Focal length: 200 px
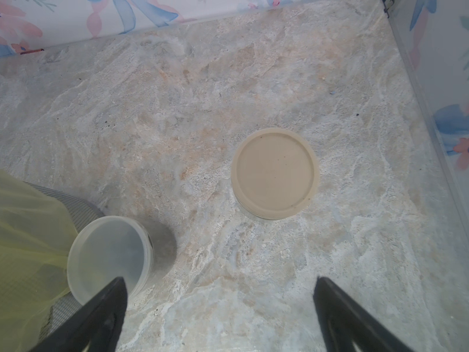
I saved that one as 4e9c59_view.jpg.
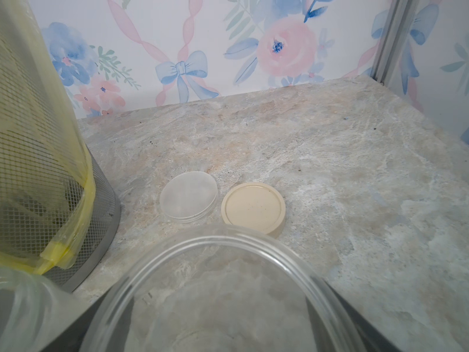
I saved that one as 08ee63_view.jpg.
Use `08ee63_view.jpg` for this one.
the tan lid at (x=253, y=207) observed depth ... 247 mm
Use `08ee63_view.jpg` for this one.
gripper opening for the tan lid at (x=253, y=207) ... 80 mm
